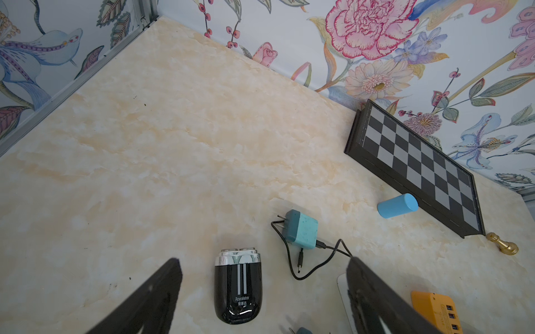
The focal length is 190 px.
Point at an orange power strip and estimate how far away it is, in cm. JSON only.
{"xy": [435, 306], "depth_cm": 27.8}
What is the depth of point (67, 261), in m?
0.197
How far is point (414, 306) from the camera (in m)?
0.298
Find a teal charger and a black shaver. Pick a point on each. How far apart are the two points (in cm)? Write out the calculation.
Teal charger: pixel (299, 232), depth ≈ 26.2 cm
Black shaver: pixel (238, 266), depth ≈ 21.5 cm
Offset across the image ≈ 8.2 cm
Depth offset = 26.2 - 21.5 = 4.7 cm
Straight-line distance = sqrt(offset across the image^2 + depth offset^2) = sqrt(8.2^2 + 4.7^2) = 9.5 cm
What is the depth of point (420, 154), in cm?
42.7
